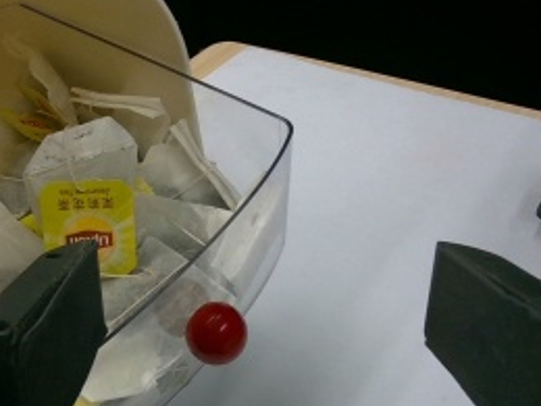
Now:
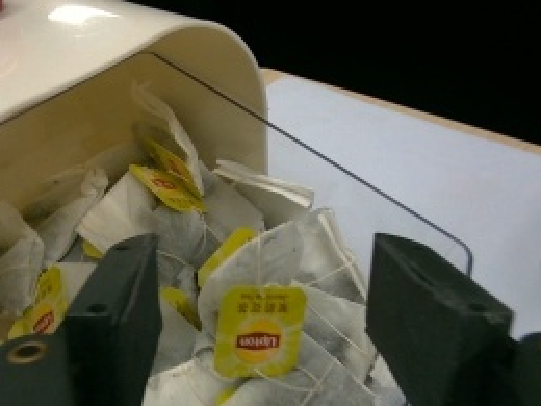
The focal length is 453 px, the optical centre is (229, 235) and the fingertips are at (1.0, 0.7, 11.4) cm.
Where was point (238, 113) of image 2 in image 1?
[138, 63]
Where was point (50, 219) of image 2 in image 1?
out of view
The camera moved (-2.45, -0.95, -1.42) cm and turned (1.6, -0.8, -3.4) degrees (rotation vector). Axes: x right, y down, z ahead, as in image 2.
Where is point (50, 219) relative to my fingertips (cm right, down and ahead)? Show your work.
Same point in image 1: out of view, so can't triangulate
Depth by eye ~ 18.4 cm
Right of the camera = (x - centre x) * depth / focal length = (50 - 229) * 18.4 / 453 = -7.3 cm
Down from the camera = (y - centre y) * depth / focal length = (219 - 235) * 18.4 / 453 = -0.6 cm
From the fingertips = (right, down, depth) - fingertips = (-7.3, -0.6, 18.4) - (1.0, 0.7, 11.4) = (-8.3, -1.3, 7.0) cm
If I closed now, would that point be between the fingertips? no
